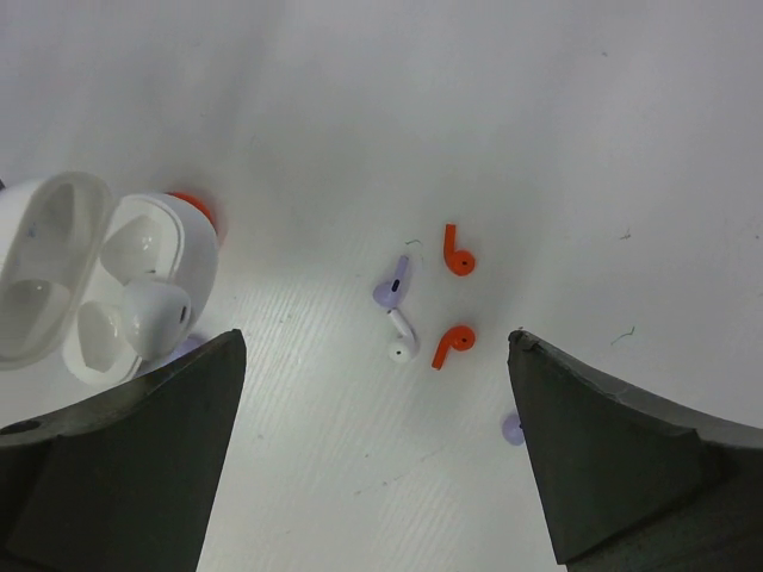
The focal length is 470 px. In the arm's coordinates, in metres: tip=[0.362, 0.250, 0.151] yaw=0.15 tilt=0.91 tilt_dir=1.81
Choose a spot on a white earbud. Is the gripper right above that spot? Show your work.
White earbud: at (403, 348)
Going straight down, the gripper lands at: (403, 317)
Gap right in the image ≈ -0.001 m
Gap up in the image ≈ -0.019 m
Image right, in the arm's axes = (cos(yaw), sin(yaw)) = (cos(0.15), sin(0.15)) = (0.989, 0.149)
Image up, in the arm's axes = (-sin(yaw), cos(yaw)) = (-0.149, 0.989)
Move = gap right * image right + gap up * image up = -0.001 * (0.989, 0.149) + (-0.019) * (-0.149, 0.989) = (0.002, -0.019) m
Target = tip + move = (0.362, 0.250) + (0.002, -0.019) = (0.364, 0.231) m
Length of the move = sqrt(0.002^2 + (-0.019)^2) = 0.019 m
Lined up (within 0.02 m)? 0.019 < 0.02, so yes
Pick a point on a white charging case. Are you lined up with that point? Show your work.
White charging case: at (75, 241)
Going straight down, the gripper lands at: (403, 317)
Gap right in the image ≈ -0.061 m
Gap up in the image ≈ 0.026 m
Image right, in the arm's axes = (cos(yaw), sin(yaw)) = (cos(0.15), sin(0.15)) = (0.989, 0.149)
Image up, in the arm's axes = (-sin(yaw), cos(yaw)) = (-0.149, 0.989)
Move = gap right * image right + gap up * image up = -0.061 * (0.989, 0.149) + 0.026 * (-0.149, 0.989) = (-0.064, 0.017) m
Target = tip + move = (0.362, 0.250) + (-0.064, 0.017) = (0.298, 0.267) m
Length of the move = sqrt((-0.064)^2 + 0.017^2) = 0.066 m
Lined up (within 0.02 m)? 0.066 >= 0.02, so no
